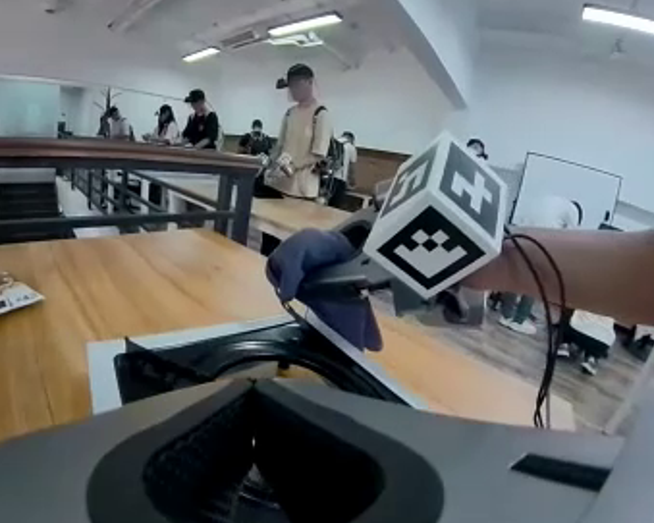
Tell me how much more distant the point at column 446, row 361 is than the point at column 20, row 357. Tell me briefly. 28 cm.
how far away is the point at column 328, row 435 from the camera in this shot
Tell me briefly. The point at column 328, row 435 sits about 7 cm away.
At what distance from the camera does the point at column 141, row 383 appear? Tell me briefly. The camera is 19 cm from the point at column 141, row 383.
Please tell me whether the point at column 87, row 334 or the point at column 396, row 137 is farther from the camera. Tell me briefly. Probably the point at column 396, row 137.
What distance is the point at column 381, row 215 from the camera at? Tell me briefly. Close to 22 cm.
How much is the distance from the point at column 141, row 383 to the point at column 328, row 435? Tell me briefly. Best guess: 19 cm.
